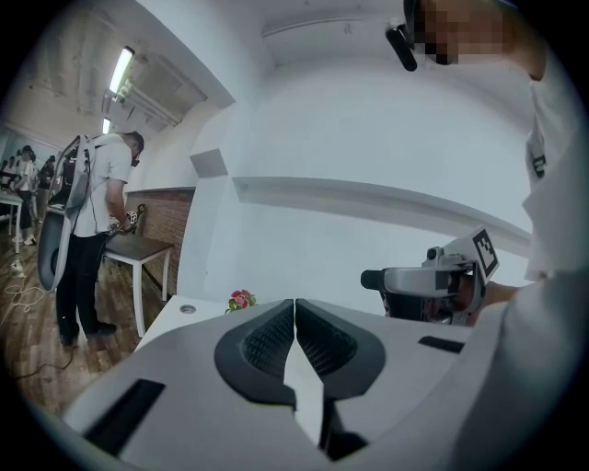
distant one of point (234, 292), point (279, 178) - Point (279, 178)
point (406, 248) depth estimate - 69.7 centimetres
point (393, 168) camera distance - 62.3 centimetres
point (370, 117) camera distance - 69.0 centimetres
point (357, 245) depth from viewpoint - 79.1 centimetres
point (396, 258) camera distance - 71.0 centimetres
